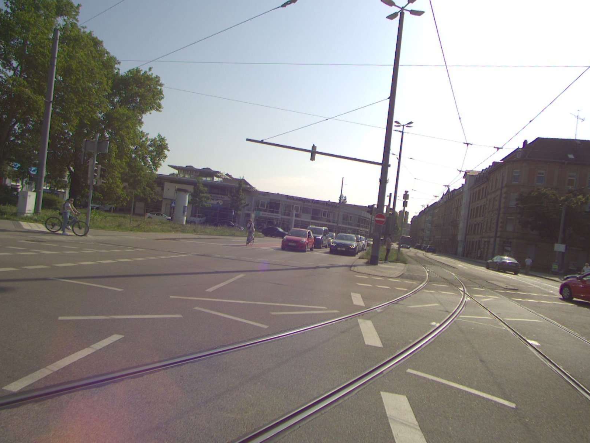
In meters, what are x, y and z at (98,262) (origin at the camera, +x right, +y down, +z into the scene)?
(-4.44, 0.89, 8.13)

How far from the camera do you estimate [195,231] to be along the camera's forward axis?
93.9ft

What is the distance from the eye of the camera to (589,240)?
156 feet

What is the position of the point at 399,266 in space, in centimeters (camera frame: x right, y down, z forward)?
(574, 239, 2007)

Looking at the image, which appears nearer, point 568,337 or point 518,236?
point 568,337

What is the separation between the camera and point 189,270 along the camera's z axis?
29.1ft

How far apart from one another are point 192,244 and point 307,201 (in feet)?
175

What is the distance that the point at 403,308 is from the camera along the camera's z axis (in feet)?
25.9

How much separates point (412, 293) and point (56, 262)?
8.94 meters

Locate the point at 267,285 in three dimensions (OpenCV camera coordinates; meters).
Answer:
(-0.62, 1.39, 8.09)

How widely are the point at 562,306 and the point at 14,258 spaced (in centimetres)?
1570

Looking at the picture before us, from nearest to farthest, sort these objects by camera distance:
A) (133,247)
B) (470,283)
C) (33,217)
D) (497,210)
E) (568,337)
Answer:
(568,337), (133,247), (470,283), (33,217), (497,210)

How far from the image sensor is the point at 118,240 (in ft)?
49.0

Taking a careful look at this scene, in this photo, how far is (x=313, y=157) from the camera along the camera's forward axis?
830 inches

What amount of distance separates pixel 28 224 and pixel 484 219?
68.7 metres

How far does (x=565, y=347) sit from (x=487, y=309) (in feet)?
10.5

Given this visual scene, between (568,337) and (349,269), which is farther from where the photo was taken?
(349,269)

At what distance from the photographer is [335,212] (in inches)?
3028

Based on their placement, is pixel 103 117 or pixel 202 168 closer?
pixel 103 117

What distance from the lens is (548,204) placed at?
161 feet

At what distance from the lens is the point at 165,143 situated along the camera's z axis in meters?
42.8

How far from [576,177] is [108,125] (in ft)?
202

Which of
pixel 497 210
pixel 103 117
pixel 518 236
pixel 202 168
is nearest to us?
pixel 103 117
